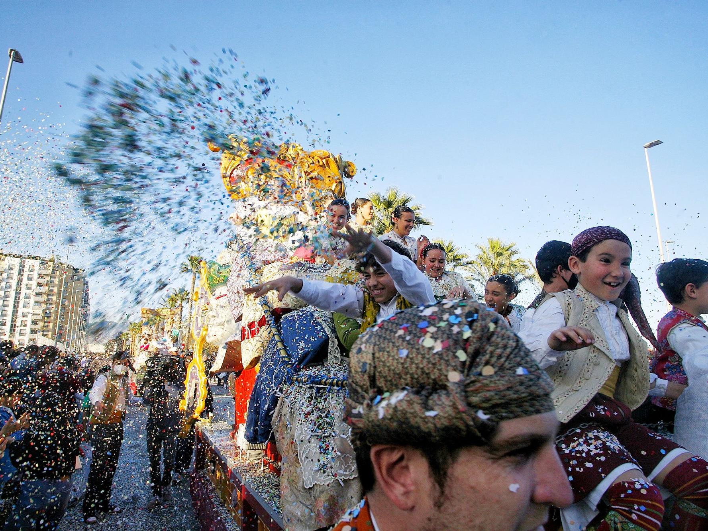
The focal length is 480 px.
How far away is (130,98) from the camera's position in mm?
2830

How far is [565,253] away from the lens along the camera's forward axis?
3057 mm

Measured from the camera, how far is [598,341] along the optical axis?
6.95 ft

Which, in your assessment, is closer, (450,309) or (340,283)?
(450,309)

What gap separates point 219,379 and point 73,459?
45.2 ft

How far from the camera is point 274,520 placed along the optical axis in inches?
115

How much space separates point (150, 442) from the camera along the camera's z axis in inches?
263

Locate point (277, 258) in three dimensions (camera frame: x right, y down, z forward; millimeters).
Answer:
(-627, -59, 3903)

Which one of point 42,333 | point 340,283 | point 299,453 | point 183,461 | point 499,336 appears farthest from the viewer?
point 42,333

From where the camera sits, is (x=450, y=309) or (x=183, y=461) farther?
(x=183, y=461)

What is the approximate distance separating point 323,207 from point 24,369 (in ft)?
10.8

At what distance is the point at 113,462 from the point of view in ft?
18.5

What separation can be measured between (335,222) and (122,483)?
587 centimetres

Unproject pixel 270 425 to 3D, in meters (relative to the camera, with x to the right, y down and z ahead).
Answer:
(-0.57, 1.09, 3.22)

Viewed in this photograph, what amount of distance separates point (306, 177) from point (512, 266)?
18746 millimetres

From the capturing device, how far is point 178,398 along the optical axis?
710 cm

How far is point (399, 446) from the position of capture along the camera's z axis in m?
0.95

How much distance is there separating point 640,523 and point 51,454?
4551mm

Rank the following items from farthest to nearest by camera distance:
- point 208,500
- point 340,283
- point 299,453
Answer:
point 208,500, point 340,283, point 299,453

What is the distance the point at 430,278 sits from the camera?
4508 millimetres

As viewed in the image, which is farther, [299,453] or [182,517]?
[182,517]

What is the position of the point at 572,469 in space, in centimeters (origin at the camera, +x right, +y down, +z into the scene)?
(86, 80, 191)

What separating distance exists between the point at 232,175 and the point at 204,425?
4602 mm
